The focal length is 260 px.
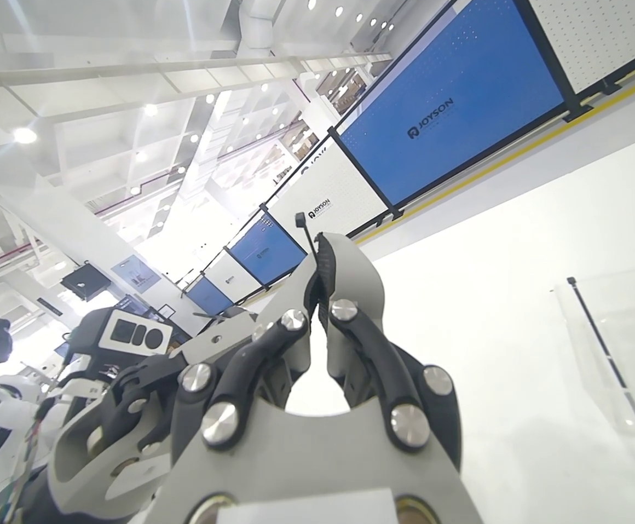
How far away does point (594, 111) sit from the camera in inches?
57.00

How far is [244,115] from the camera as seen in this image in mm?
7577

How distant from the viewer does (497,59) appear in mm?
1586

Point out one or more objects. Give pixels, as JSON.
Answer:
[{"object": "thin black zip tie", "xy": [300, 223]}]

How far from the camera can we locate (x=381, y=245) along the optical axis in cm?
231.0

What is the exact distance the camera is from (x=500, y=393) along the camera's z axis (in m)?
0.213

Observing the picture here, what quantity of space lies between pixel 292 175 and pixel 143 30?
605.3cm

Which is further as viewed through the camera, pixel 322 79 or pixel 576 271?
pixel 322 79

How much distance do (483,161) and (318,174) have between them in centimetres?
150.6

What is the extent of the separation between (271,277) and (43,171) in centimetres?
588.2

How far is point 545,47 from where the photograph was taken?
1.435m

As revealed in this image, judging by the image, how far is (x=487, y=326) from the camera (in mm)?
267

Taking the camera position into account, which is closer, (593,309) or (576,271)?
(593,309)

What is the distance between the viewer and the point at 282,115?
26.458 feet

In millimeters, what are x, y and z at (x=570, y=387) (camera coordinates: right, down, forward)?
(193, 95, 182)

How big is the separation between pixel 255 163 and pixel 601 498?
27.780ft

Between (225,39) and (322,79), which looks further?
(322,79)

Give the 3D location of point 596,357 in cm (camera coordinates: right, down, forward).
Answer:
(21.6, 7.3, 18.4)
